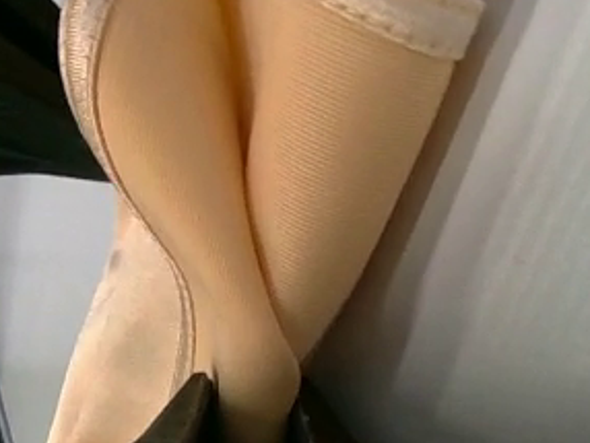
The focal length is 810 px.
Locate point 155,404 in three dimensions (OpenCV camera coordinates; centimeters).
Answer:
(-3.0, 3.9, 17.0)

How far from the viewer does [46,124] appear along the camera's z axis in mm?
163

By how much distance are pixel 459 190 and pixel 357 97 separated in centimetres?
2.0

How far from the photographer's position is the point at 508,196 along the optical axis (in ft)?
0.349

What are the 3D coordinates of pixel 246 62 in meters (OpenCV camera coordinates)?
(-0.007, -0.023, 0.121)

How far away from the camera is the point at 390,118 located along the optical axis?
0.362ft

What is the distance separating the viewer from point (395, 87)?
10.8 centimetres

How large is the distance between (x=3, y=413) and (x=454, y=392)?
0.344 m

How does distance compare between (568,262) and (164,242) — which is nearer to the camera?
(568,262)

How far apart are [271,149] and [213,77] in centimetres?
1.5

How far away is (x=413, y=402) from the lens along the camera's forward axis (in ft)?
0.398

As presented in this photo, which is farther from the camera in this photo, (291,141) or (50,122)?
(50,122)

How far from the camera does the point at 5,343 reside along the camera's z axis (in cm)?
39.4

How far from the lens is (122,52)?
4.56 inches

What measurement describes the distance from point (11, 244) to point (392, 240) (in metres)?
0.290

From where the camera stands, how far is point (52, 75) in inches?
6.29

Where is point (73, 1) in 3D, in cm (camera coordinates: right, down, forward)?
(-3.1, -3.1, 11.6)

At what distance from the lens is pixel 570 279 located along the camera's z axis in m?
0.097

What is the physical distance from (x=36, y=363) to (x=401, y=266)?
0.833ft

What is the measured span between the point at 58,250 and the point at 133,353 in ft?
0.460

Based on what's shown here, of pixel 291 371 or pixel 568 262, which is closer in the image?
pixel 568 262

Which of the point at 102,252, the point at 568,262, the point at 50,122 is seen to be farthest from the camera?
the point at 102,252

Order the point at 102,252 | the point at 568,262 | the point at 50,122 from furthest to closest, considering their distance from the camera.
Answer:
the point at 102,252 → the point at 50,122 → the point at 568,262
